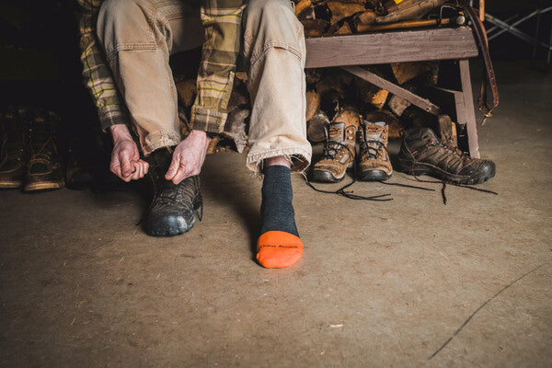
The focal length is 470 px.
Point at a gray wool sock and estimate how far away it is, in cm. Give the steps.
Location: (278, 201)
Endpoints: (275, 165), (280, 230)
Size in pixels = √((280 - 275)² + (230 - 165)²) = 65 px
Physical size ≈ 15.0 cm
Distance from the camera = focal length × physical size / size in pixels = 470 × 15.0 / 65 = 108.5 cm
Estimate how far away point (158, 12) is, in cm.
117.4
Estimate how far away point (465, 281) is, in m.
0.931
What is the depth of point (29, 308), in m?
0.898
